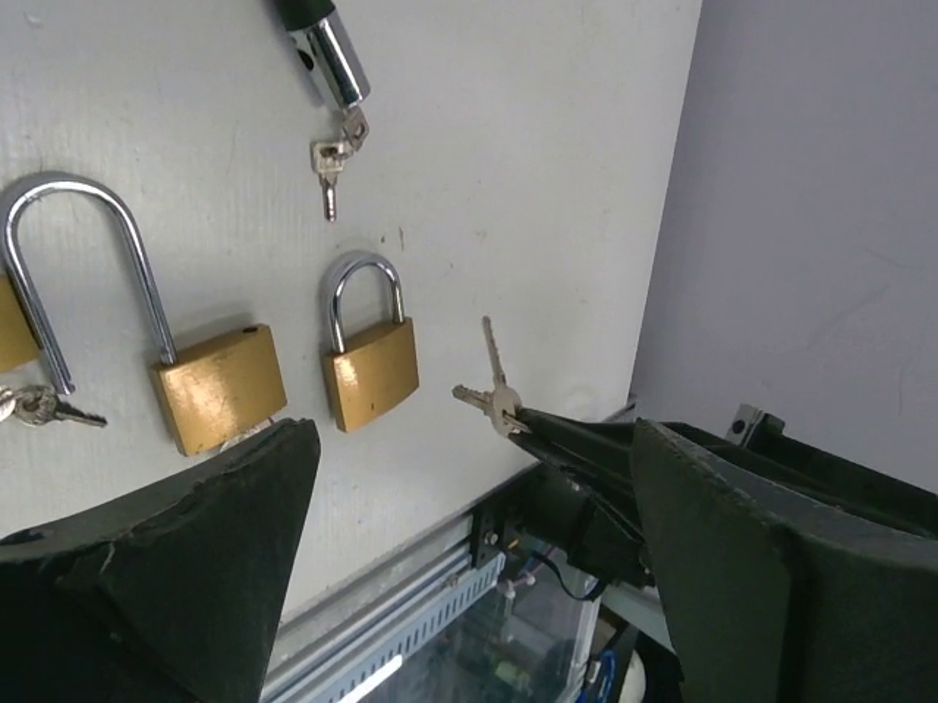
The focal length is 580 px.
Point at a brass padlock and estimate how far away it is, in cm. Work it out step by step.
Pixel: (370, 369)
Edge pixels: (358, 252), (376, 418)
Span in the image = √((376 - 358)² + (418 - 252)²) = 167 px
Actual span ≈ 10.1 cm
Depth = focal length · actual span / span in the image = 580 · 10.1 / 167 = 35.1 cm
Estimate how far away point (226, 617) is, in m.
0.097
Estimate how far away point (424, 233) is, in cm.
37.5
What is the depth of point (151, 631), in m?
0.075
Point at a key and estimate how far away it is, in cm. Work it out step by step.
Pixel: (330, 154)
Edge pixels: (333, 142), (333, 220)
Span in the image = 220 - 142 = 78 px
Actual span ≈ 4.0 cm
Depth = focal length · actual span / span in the image = 580 · 4.0 / 78 = 29.7 cm
